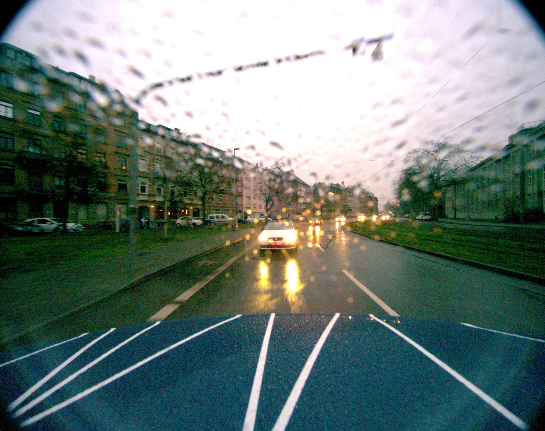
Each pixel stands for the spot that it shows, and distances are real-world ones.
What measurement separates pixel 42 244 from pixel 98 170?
21263mm

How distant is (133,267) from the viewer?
17.9ft

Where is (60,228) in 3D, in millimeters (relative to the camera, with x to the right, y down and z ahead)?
(-15813, 771, 14173)

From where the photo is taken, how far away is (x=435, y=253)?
741 centimetres

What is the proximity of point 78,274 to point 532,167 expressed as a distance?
48.1 meters

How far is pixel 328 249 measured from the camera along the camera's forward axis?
9.77 m

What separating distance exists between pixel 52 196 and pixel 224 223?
20.3 meters

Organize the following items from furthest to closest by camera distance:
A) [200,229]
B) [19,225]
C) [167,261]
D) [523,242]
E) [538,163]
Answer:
[538,163], [200,229], [19,225], [523,242], [167,261]

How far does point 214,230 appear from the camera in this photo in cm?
2128

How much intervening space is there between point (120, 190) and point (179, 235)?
25066 mm

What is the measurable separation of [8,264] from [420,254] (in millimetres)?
14802

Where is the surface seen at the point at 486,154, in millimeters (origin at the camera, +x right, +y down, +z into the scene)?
(38833, -11515, 34916)

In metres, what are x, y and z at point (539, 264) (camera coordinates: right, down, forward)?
(7.70, 1.36, 5.54)

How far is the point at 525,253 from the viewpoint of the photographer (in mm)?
7201

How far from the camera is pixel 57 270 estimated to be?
232 inches

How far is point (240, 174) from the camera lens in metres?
52.8

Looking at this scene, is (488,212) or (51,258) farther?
(488,212)

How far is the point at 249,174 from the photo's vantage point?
5584 cm

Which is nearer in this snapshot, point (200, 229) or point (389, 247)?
point (389, 247)

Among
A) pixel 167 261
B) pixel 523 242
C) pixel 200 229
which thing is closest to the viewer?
pixel 167 261

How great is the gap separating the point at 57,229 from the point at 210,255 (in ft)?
45.3

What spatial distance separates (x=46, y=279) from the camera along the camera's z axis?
201 inches
